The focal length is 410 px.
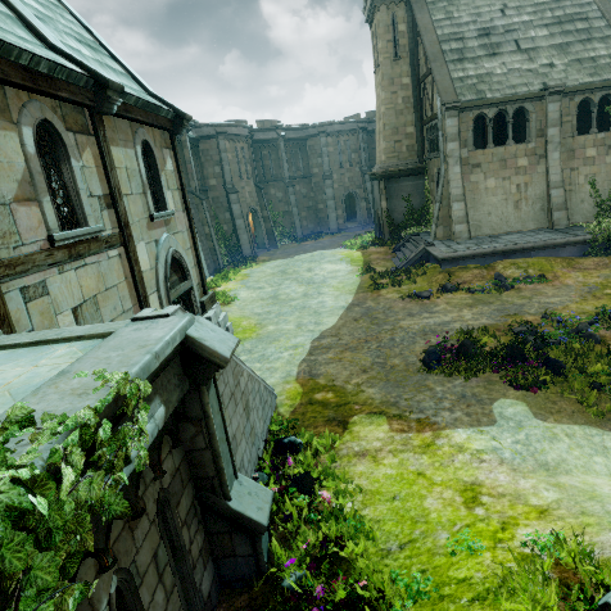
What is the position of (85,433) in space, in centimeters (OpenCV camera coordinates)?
(-148, 85, 286)

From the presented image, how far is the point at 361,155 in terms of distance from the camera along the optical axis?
40331 mm

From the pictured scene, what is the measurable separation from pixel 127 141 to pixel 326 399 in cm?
787

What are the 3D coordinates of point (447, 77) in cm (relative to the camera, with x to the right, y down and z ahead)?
(723, -1160, 2017)

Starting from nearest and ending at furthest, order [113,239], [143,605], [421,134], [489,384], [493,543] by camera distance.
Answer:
[143,605]
[493,543]
[113,239]
[489,384]
[421,134]

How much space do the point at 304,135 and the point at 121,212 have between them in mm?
33754

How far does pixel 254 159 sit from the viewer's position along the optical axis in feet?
114

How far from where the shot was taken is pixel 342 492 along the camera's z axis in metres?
6.96

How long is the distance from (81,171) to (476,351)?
989 centimetres

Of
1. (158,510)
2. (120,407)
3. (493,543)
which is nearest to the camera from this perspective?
(120,407)

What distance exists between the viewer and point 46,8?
985 cm

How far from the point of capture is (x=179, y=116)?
478 inches

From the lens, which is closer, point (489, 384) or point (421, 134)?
point (489, 384)

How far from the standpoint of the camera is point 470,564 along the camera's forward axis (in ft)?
16.6

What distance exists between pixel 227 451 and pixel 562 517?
182 inches

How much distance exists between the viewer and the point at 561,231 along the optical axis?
19.4 meters

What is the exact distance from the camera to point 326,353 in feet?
41.8

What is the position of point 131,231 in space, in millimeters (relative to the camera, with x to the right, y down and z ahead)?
(-3923, -1696, 9388)

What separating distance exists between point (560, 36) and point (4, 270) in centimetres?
2648

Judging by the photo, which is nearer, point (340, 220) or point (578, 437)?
point (578, 437)

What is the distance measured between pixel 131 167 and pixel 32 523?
9.23 m

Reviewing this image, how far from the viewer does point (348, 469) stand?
767 centimetres

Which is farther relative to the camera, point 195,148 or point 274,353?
point 195,148
